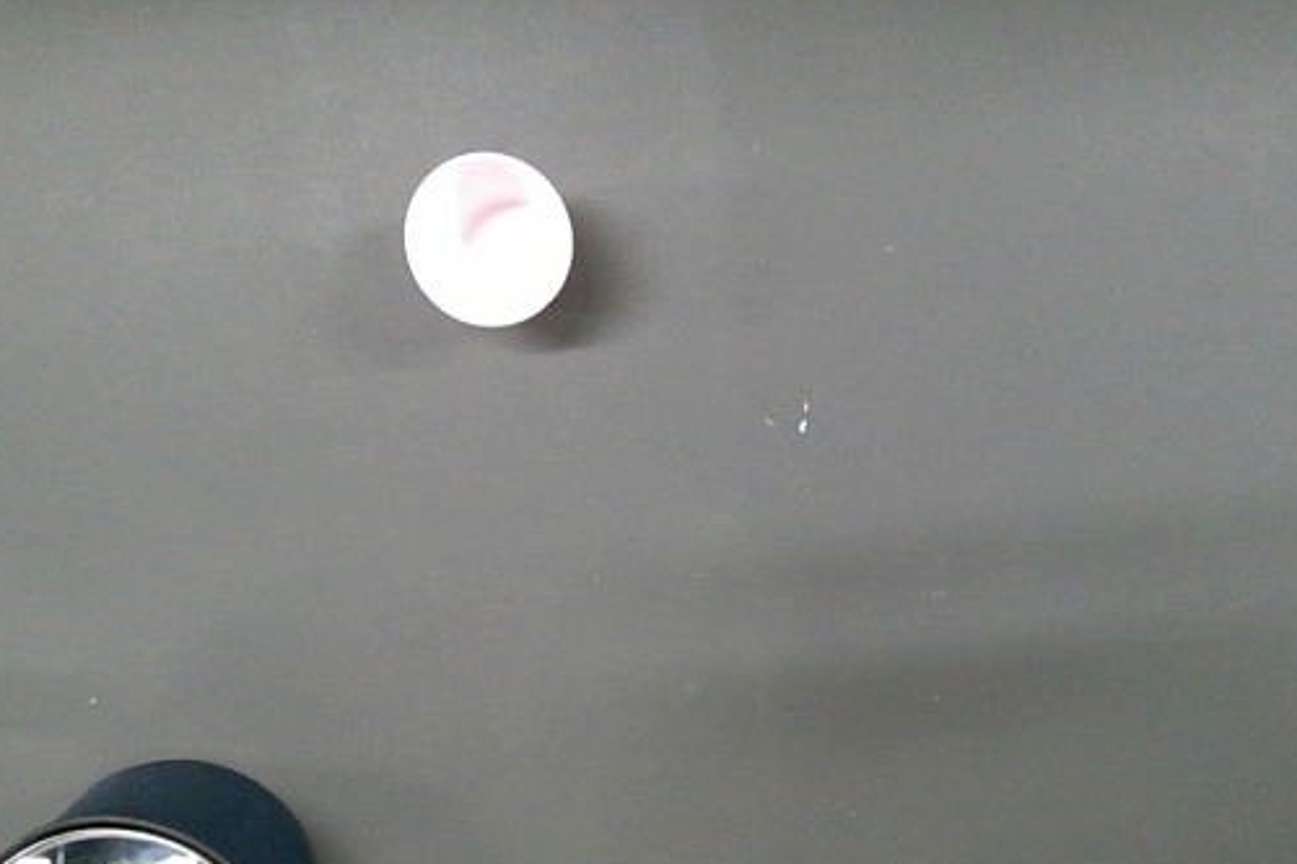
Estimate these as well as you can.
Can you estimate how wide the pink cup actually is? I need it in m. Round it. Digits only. 0.08
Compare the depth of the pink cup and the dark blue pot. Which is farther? dark blue pot
